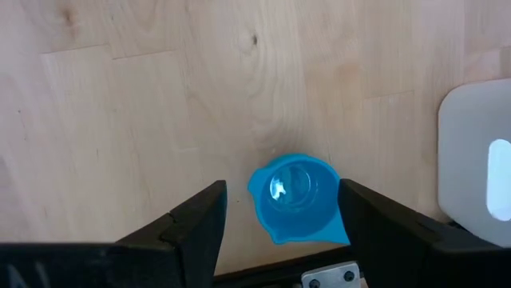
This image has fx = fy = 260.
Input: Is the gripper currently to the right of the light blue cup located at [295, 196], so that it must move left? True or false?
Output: False.
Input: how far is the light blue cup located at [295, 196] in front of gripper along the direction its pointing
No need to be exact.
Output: Approx. 4 inches.
